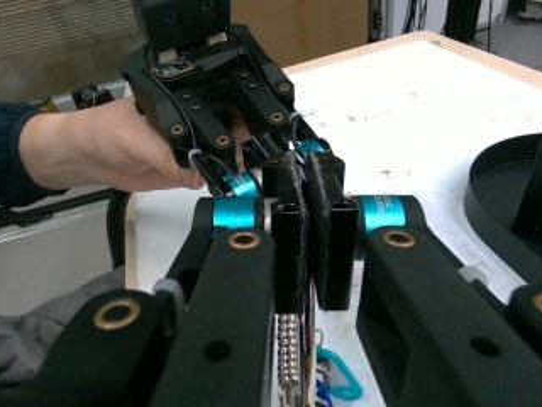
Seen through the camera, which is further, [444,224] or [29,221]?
[29,221]

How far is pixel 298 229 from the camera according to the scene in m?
0.088

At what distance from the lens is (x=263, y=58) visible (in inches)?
7.81

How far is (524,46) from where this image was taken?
83.02 inches

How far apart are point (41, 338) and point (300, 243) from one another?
38.8 centimetres

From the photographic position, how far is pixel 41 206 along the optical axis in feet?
5.424

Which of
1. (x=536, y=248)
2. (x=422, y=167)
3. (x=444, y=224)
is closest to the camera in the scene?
(x=536, y=248)

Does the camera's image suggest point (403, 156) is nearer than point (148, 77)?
No

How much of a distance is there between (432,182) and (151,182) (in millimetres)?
256

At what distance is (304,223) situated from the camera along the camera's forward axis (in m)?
0.090

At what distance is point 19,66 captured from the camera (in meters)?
1.753

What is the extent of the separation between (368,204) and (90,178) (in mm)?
270

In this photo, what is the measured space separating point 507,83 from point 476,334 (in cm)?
52.8

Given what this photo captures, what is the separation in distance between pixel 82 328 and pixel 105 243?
154.7 centimetres

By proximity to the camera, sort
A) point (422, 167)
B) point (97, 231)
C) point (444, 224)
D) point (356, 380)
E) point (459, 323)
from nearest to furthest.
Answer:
point (459, 323)
point (356, 380)
point (444, 224)
point (422, 167)
point (97, 231)

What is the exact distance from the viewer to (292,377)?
0.104 m

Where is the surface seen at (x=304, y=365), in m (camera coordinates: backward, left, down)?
(-0.103, -0.009, 0.046)

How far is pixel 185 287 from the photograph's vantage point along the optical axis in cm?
8.0

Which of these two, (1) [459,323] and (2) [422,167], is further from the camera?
(2) [422,167]

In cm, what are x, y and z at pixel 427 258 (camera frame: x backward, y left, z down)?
(-7.1, -3.0, 1.1)

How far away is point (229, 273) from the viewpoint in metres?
0.067

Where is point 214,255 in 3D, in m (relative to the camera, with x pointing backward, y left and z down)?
(-0.072, 0.011, 0.010)

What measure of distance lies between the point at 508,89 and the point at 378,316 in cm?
50.1
